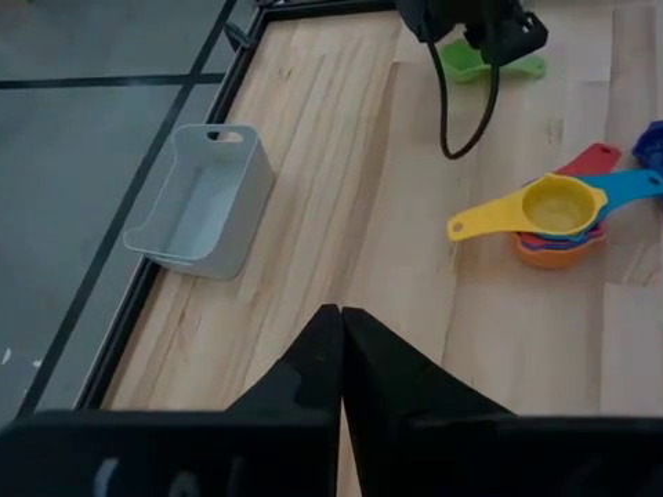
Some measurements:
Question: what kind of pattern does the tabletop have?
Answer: wood grain in planks

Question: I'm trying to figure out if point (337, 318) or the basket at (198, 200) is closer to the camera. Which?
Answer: Point (337, 318).

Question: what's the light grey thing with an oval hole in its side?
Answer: an open storage bin

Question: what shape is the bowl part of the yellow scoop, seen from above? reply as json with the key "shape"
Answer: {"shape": "round"}

